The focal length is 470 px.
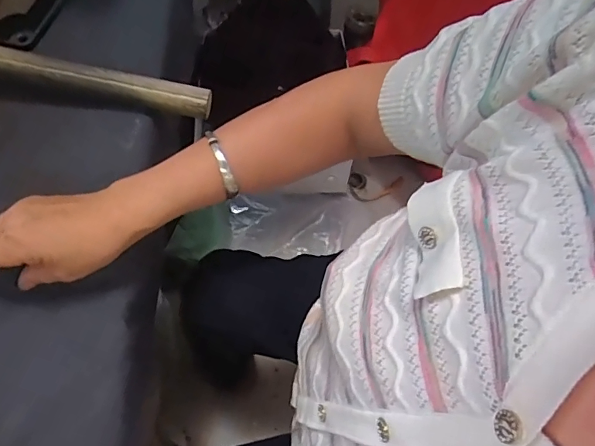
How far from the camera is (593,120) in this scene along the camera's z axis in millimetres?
197

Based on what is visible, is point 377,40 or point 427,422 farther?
point 377,40

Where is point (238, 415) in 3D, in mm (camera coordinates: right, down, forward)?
(-101, 329, 819)

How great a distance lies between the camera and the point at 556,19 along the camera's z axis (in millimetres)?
224

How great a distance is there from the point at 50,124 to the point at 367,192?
668 millimetres

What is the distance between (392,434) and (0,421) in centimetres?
29.9

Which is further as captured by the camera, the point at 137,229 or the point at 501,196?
the point at 137,229

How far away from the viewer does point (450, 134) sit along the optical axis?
11.15 inches

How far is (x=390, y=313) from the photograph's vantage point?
0.27m

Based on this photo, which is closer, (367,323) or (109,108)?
(367,323)

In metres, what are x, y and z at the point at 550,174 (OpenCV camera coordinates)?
(0.112, -0.022, 0.209)

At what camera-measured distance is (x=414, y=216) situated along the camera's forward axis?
0.27 metres

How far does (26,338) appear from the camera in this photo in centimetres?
38.8

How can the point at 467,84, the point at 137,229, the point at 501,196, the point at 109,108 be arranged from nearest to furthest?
the point at 501,196 < the point at 467,84 < the point at 137,229 < the point at 109,108

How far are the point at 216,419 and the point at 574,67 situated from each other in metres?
0.78

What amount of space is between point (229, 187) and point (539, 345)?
0.27 meters

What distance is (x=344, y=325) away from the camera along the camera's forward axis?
29.6 cm

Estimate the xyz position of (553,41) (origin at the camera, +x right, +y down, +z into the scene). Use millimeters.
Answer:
(117, -83, 213)

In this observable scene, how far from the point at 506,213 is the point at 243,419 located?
71.5 cm

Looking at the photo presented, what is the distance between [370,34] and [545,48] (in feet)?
2.58

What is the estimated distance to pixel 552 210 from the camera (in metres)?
0.20

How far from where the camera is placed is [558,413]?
0.565ft

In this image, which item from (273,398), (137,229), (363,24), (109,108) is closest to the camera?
(137,229)
